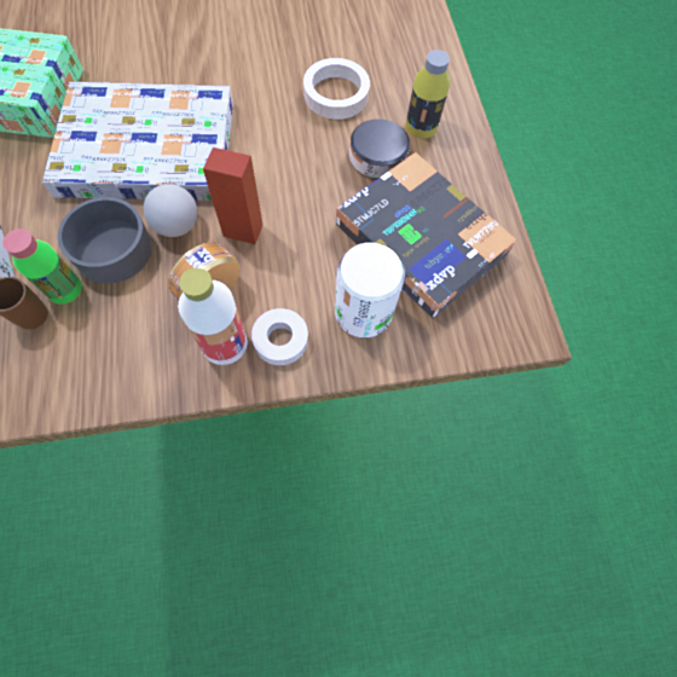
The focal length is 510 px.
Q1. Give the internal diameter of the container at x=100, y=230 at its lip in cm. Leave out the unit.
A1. 9.3

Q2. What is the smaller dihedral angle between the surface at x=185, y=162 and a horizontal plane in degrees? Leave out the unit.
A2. 0

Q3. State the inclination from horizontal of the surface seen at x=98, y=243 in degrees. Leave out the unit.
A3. 0

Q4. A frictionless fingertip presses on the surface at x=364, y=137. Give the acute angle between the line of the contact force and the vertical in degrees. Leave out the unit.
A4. 0

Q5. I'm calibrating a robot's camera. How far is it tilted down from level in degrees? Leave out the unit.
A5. 68

